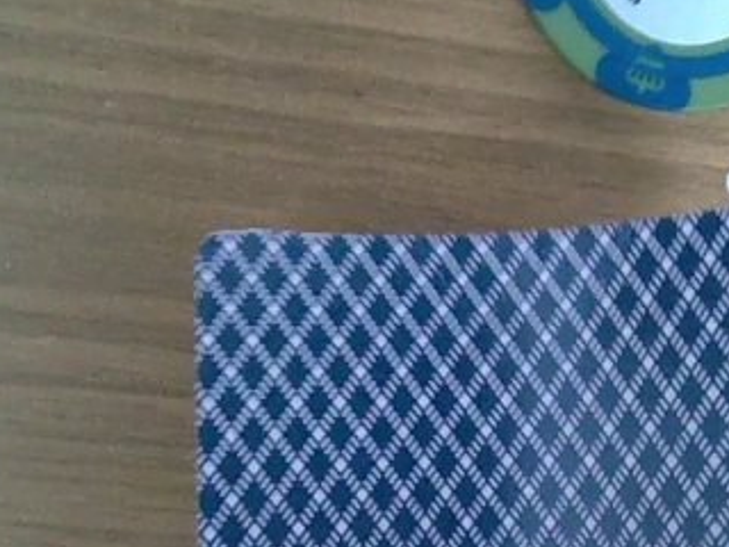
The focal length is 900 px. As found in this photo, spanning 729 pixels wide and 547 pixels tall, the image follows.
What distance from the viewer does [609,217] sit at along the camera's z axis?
4.12 inches

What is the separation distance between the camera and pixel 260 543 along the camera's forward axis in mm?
74

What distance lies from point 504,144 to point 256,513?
5.2 centimetres

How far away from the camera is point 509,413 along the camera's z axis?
0.072m

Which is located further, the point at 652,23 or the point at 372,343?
the point at 652,23

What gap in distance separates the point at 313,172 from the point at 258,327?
3.5cm

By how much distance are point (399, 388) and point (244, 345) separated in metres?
0.013

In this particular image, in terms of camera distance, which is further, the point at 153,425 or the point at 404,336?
the point at 153,425

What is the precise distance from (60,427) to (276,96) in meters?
0.046

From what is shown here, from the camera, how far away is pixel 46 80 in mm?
106

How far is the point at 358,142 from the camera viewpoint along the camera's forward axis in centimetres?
10.5

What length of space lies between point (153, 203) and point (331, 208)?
20 millimetres

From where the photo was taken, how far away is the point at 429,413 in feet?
0.238

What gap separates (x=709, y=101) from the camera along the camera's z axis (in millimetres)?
101

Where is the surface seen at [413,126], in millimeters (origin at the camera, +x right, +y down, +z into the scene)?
(6, -16, 105)

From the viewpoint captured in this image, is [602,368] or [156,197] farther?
[156,197]

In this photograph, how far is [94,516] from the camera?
110 mm

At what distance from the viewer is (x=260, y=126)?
0.346ft

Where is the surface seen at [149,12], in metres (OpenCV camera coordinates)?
(-0.023, -0.028, 0.105)

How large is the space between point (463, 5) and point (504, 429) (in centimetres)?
5.3

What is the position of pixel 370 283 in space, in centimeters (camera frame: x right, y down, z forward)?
(0.1, 0.1, 7.4)
